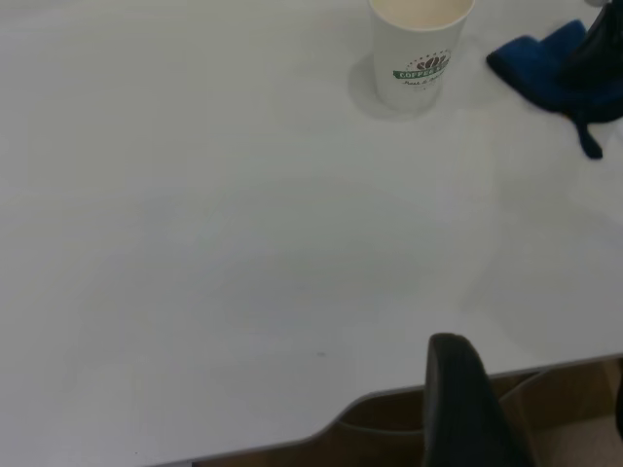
**Could you estimate how far the surface at (254, 159) is from the camera? Measure in mm. Roughly is fine.**
About 561 millimetres.

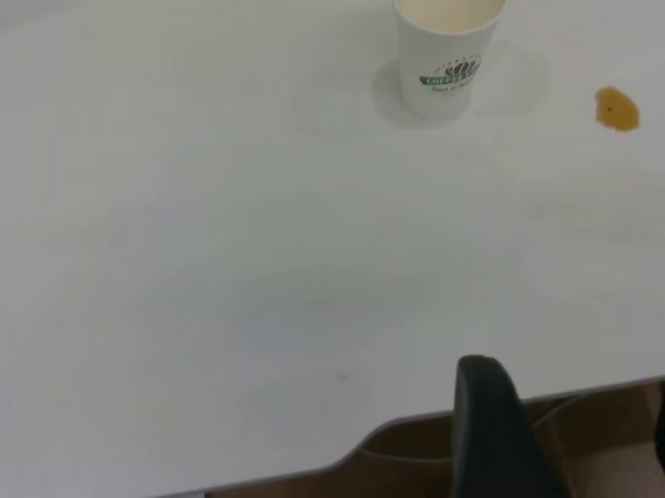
**Could you estimate how far the surface at (476, 260) is from the camera? Measure in mm. Roughly is fine.**
About 518 millimetres.

